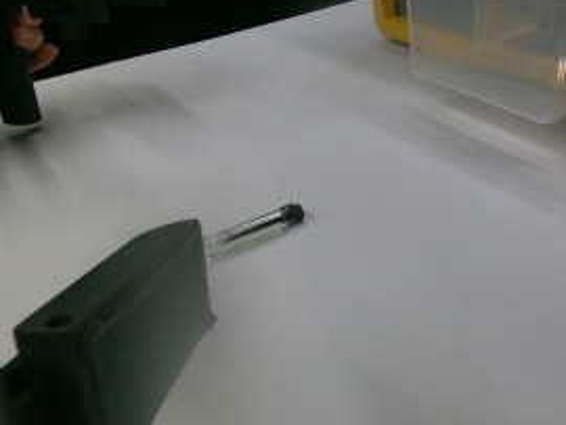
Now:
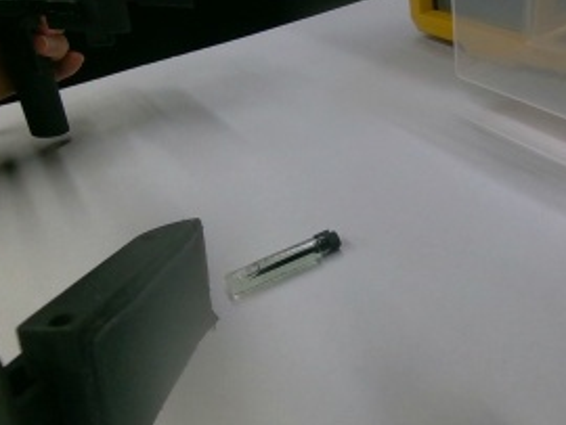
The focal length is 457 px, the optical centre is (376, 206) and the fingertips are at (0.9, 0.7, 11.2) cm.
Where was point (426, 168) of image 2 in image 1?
[384, 153]
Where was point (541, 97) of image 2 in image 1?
[486, 92]
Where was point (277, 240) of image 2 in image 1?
[247, 213]
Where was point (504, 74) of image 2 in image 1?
[456, 73]
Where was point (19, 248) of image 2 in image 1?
out of view
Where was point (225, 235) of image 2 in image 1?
[198, 210]
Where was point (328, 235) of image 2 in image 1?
[292, 207]
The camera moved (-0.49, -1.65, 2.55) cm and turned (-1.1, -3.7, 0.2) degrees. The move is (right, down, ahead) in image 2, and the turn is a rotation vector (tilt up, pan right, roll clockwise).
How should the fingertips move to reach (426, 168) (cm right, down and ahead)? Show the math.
In image 1: (384, 153)
Lens distortion: small
Without the rotation = (384, 153) rotated by (1.1, 3.7, -0.2) degrees = (413, 144)
Disparity in y = 144 - 168 = -24 px
Pixels from centre = 144 - 206 = -62 px
Depth = (focal length * move down - pixels from centre * move ahead) / disparity = (457 * (-1.65) - (-62) * 2.55) / (-24) = (-754.05 - (-158.1)) / (-24) = -595.95 / (-24) = 24.8 cm
Right of the camera = (x - centre x) * depth / focal length = (426 - 376) * 24.8 / 457 = 2.7 cm
Down from the camera = (y - centre y) * depth / focal length = (168 - 206) * 24.8 / 457 = -2.1 cm
Offset = (right, down, depth) - fingertips = (2.7, -2.1, 24.8) - (0.9, 0.7, 11.2) = (1.8, -2.8, 13.6) cm
Between the fingers? no
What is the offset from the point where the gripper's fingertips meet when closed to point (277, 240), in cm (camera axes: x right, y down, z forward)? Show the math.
In image 1: (247, 213)
Lens distortion: small
Without the rotation = (247, 213) rotated by (1.1, 3.7, -0.2) degrees = (278, 205)
Disparity in y = 205 - 240 = -35 px
Pixels from centre = 205 - 206 = -1 px
Depth = (focal length * move down - pixels from centre * move ahead) / disparity = (457 * (-1.65) - (-1) * 2.55) / (-35) = (-754.05 - (-2.55)) / (-35) = -751.5 / (-35) = 21.5 cm
Right of the camera = (x - centre x) * depth / focal length = (277 - 376) * 21.5 / 457 = -4.7 cm
Down from the camera = (y - centre y) * depth / focal length = (240 - 206) * 21.5 / 457 = 1.6 cm
Offset = (right, down, depth) - fingertips = (-4.7, 1.6, 21.5) - (0.9, 0.7, 11.2) = (-5.6, 0.9, 10.3) cm
Between the fingers? no
